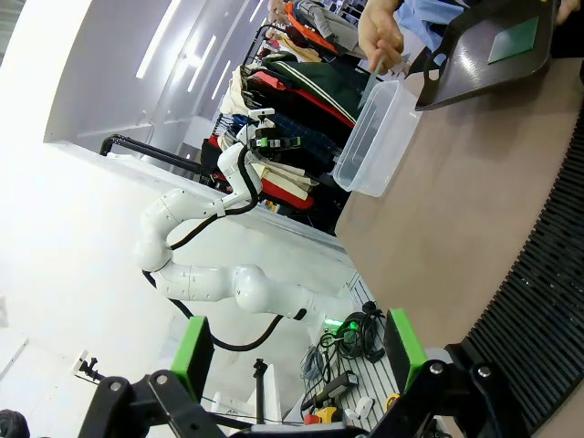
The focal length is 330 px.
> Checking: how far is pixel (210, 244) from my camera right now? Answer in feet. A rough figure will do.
Roughly 7 ft.
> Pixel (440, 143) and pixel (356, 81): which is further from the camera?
Pixel (356, 81).
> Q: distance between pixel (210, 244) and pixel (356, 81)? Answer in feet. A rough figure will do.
Roughly 5 ft.
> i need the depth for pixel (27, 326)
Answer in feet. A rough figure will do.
Roughly 7 ft.
